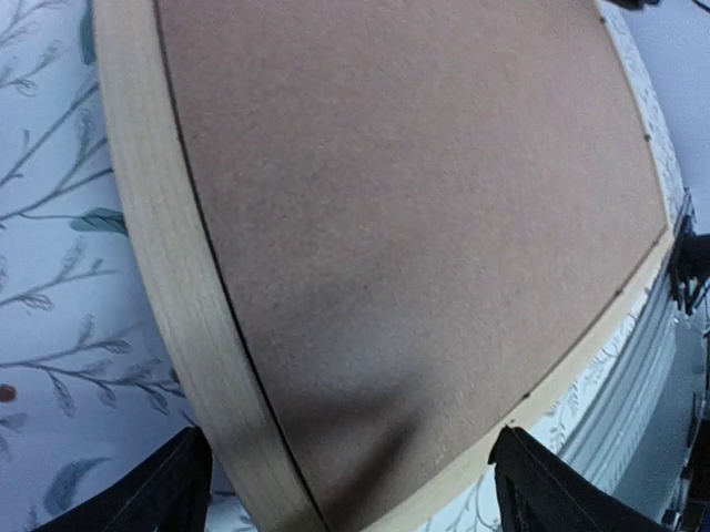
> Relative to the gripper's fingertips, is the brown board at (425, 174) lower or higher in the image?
higher
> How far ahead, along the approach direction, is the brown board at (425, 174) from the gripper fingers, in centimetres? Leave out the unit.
7.7
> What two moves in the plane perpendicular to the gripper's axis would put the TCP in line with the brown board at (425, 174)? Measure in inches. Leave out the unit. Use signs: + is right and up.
(1.1, 2.2)
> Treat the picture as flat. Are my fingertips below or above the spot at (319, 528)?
above
